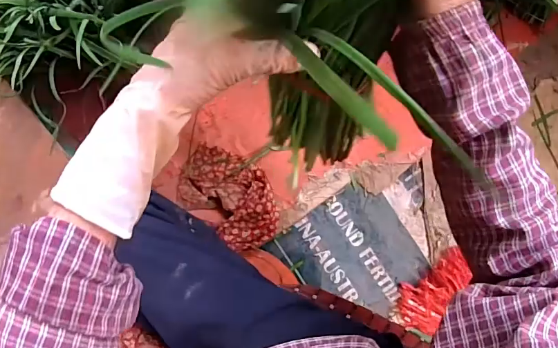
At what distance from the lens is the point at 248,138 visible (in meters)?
0.790

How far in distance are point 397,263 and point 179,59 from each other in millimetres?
602

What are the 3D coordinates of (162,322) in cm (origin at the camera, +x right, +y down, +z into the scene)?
(-11.9, 15.0, 40.2)

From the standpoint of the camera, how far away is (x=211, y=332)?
40.1 cm

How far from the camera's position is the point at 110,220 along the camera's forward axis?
234 millimetres

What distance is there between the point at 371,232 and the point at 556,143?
43.6cm

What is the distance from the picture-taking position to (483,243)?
30.9cm

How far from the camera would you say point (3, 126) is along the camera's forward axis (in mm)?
435

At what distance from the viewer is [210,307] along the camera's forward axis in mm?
412

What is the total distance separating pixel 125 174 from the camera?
0.235 metres

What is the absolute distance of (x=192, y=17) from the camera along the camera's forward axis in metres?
0.264

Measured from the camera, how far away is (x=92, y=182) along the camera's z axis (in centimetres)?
23.0

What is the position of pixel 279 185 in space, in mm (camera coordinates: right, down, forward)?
(0, 20, 746)

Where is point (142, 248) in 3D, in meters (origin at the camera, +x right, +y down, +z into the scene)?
(-0.145, 0.078, 0.430)
